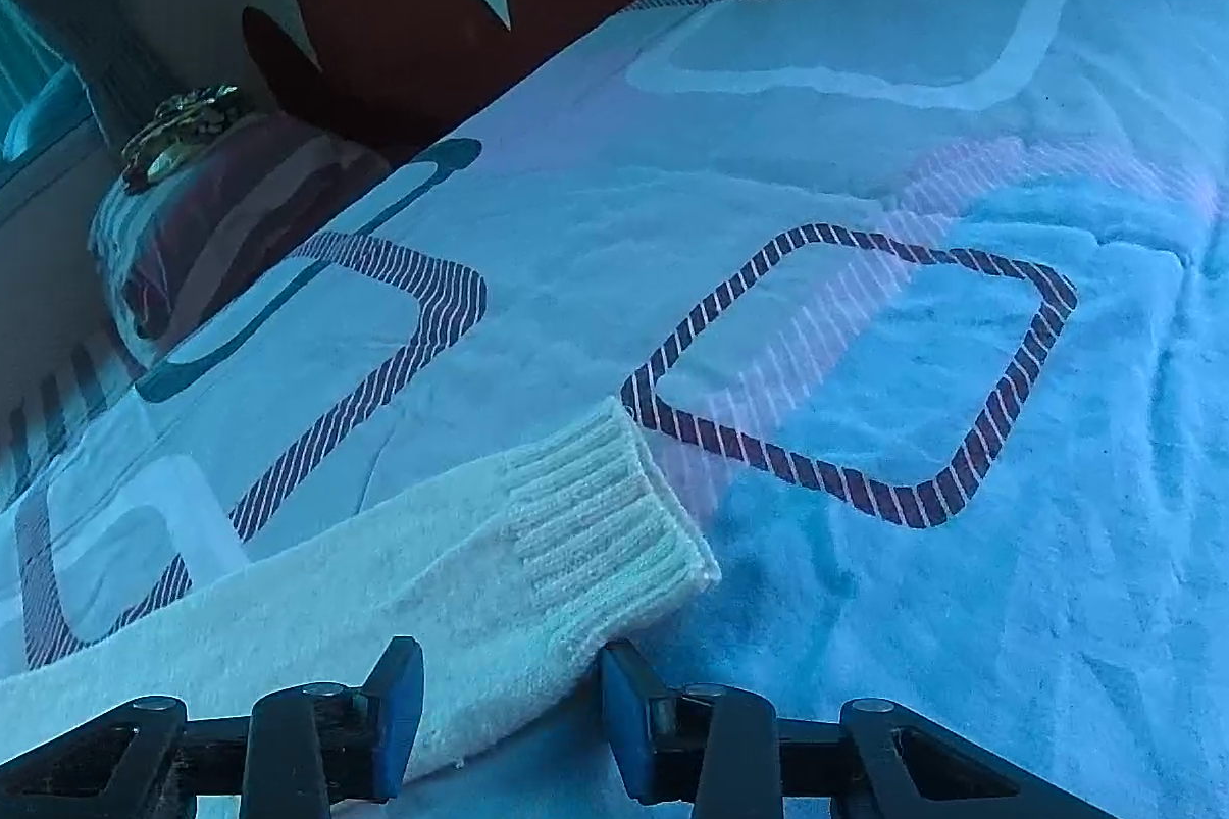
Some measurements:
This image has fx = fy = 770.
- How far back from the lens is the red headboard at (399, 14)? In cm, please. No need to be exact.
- 110 cm.
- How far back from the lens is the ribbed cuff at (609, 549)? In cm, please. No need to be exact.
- 18 cm.
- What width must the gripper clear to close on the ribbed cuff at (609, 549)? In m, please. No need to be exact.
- 0.04 m.
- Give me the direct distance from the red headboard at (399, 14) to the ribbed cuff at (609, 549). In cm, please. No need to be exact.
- 122 cm.
